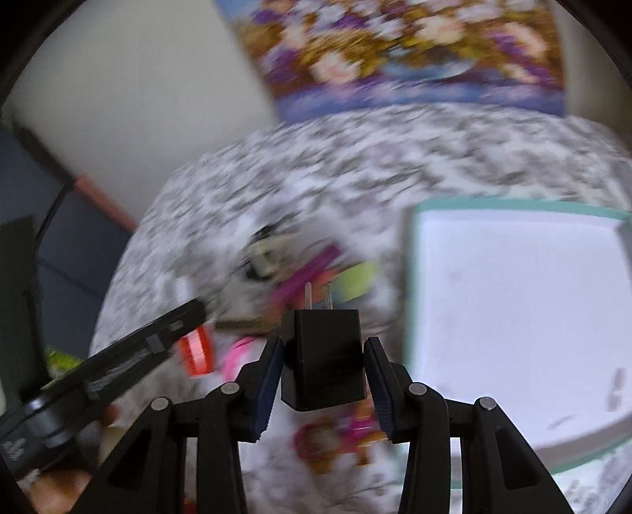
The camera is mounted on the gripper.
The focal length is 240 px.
Depth reading at pixel x=379, y=167 (inches)? approximately 11.0 inches
Depth reading at pixel x=181, y=327 (inches)? approximately 4.7 inches
Depth reading at the black plug near x=322, y=356 (inches)? approximately 4.2 inches
Depth reading at pixel x=314, y=195 (inches)? approximately 11.8 inches
Depth reading at pixel x=438, y=312 (inches)? approximately 7.1 inches
Depth reading at pixel x=359, y=110 (inches)? approximately 14.5 inches
